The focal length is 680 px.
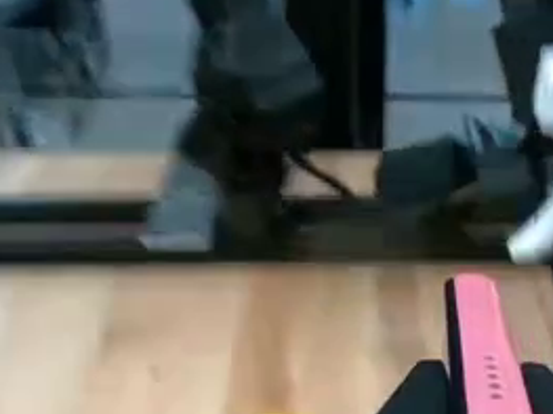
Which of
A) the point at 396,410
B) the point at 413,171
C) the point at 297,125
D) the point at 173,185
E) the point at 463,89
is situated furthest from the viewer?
the point at 463,89

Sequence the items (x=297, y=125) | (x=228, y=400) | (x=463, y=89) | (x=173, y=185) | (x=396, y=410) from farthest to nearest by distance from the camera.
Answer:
(x=463, y=89) → (x=173, y=185) → (x=297, y=125) → (x=228, y=400) → (x=396, y=410)

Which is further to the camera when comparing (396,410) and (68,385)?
(68,385)

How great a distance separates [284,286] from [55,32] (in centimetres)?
255.5

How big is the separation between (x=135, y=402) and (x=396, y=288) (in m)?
0.20

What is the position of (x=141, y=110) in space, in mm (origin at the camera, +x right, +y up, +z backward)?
(-465, 342, -2675)

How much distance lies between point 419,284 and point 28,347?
278 mm

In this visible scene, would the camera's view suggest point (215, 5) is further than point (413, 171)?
Yes

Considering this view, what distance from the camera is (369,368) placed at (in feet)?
1.46

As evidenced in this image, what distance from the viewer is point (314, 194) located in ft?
2.04

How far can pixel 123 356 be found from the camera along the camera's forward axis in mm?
478

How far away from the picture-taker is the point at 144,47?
3144mm

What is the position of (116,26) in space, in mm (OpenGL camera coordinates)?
(-682, 795, -3355)

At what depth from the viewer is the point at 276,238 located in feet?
1.81

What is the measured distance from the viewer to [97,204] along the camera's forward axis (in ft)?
2.01

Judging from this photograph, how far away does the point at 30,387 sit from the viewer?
46.1 cm

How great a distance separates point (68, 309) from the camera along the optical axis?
0.53m

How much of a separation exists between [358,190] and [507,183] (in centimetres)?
35.2

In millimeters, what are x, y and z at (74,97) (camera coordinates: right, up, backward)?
(-725, 396, -2804)

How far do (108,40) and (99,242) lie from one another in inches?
110.05

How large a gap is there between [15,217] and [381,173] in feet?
1.32

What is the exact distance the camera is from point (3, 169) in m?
0.71
